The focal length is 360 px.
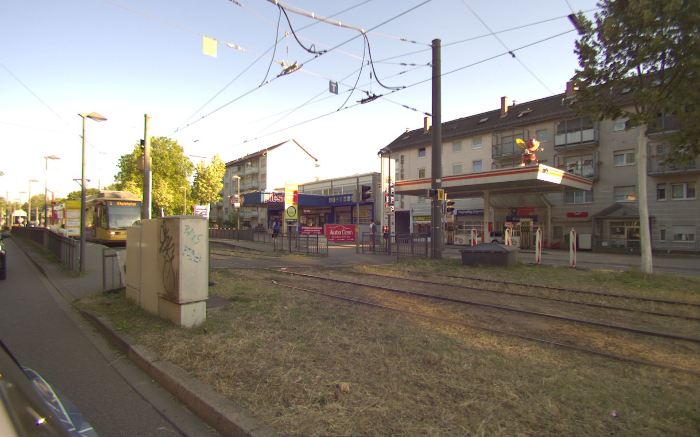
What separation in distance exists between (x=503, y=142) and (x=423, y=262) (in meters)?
29.6

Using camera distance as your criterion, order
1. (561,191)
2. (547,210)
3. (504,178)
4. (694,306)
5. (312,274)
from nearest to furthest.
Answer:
(694,306), (312,274), (504,178), (561,191), (547,210)

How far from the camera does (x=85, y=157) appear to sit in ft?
34.3

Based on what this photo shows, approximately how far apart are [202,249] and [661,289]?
369 inches

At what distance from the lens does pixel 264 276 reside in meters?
10.3

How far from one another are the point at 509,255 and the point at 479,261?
96 centimetres

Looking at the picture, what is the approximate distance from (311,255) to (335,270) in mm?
5716

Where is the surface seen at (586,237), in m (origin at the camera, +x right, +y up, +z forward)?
(19.64, -1.57, 29.59)

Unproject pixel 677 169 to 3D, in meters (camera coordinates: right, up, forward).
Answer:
(24.36, 3.38, 26.60)

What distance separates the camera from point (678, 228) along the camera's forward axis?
90.0 feet

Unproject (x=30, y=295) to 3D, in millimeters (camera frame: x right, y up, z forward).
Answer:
(-6557, -1591, 7594)

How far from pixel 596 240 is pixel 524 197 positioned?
22.5 ft

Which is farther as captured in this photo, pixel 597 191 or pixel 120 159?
pixel 120 159

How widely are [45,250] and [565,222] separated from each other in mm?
37506

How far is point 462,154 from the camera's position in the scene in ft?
134

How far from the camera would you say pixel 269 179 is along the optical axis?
2717 inches

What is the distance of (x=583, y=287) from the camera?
845 cm

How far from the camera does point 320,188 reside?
193 feet

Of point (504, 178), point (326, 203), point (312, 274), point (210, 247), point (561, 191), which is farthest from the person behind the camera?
point (326, 203)

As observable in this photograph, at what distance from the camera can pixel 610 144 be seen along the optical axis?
3066 centimetres

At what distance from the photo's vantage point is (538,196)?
3292cm

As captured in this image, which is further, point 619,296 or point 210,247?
point 619,296

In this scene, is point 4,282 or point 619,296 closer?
point 619,296
